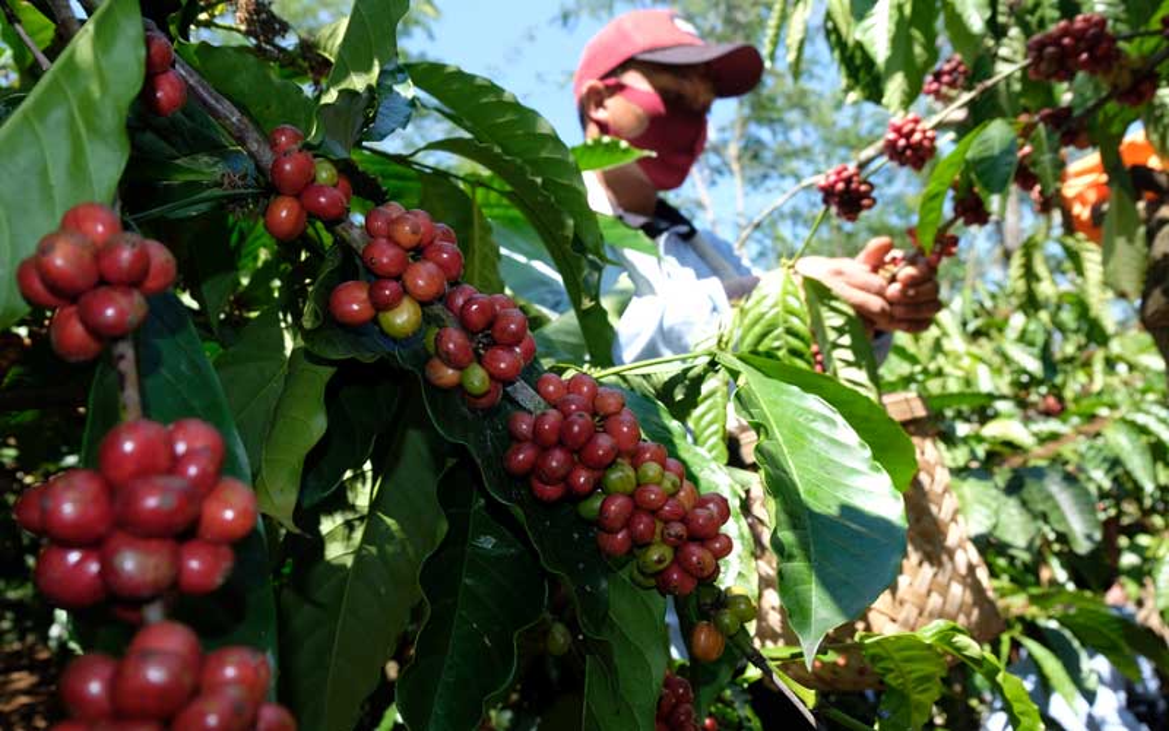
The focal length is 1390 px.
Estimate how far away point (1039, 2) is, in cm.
167.4
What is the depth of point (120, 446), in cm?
57.2
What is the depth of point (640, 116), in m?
1.85
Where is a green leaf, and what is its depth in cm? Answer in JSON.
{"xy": [823, 505], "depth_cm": 79.7}
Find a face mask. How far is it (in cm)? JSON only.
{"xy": [667, 138], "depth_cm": 186.8}
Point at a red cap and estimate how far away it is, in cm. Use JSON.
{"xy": [667, 50], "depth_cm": 186.6}
